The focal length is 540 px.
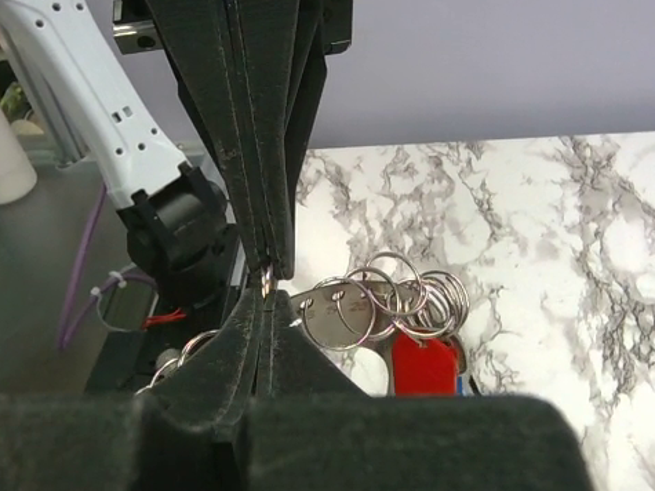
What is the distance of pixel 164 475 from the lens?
0.144 feet

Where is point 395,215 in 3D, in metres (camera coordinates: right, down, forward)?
(0.075, -0.034, 0.619)

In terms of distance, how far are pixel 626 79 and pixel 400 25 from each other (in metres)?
0.287

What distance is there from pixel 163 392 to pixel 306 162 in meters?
0.643

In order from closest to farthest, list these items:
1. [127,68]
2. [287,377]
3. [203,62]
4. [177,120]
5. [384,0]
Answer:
[287,377]
[203,62]
[384,0]
[127,68]
[177,120]

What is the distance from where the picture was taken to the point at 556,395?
1.472 ft

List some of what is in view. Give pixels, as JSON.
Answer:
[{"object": "keys", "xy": [399, 311]}]

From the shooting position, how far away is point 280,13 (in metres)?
0.117

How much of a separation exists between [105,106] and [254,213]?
33.2cm

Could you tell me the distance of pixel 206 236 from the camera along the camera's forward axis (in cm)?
47.2

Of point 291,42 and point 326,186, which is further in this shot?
point 326,186

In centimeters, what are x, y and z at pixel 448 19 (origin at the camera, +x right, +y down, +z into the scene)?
(14.1, -26.3, 63.2)

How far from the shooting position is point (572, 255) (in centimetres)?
55.3

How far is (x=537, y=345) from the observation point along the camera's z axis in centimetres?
48.3

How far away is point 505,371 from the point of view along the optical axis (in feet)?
1.532

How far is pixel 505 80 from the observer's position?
0.684 meters

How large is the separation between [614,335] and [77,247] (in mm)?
566

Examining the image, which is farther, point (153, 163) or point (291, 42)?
point (153, 163)
